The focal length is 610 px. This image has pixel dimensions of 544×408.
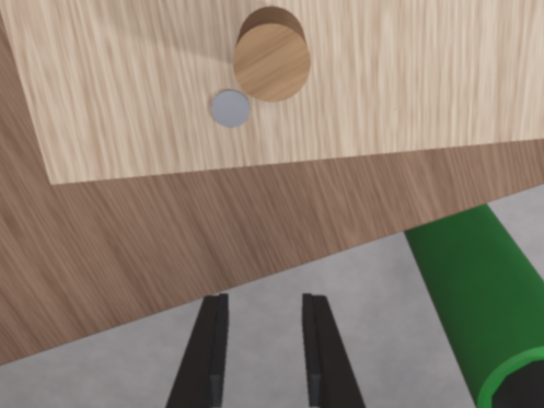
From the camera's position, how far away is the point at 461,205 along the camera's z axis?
364 millimetres

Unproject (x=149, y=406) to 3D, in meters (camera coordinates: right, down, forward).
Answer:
(-0.263, 0.434, 1.293)

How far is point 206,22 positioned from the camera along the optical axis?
31.7cm

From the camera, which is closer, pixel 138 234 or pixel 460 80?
pixel 460 80

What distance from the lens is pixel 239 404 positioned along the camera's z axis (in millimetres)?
1291

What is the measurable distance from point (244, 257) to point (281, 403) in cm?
99.2

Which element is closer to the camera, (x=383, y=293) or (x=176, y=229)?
(x=176, y=229)

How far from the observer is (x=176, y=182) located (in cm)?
35.7

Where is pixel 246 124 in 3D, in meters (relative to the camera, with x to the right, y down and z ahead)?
(-0.014, -0.045, 0.341)

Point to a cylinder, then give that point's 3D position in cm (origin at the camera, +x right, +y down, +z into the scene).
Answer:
(272,55), at (0.0, -6.6, 27.0)

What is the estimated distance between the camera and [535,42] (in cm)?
32.2

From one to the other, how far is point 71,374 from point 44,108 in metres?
1.045

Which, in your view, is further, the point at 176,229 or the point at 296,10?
the point at 176,229

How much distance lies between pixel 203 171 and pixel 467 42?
16.2cm

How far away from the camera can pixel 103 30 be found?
0.319 metres

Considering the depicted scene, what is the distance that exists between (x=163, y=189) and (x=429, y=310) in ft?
3.058

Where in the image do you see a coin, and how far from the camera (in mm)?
(230, 108), 335 mm

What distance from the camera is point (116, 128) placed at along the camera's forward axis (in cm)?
34.2

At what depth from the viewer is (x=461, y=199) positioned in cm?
36.2
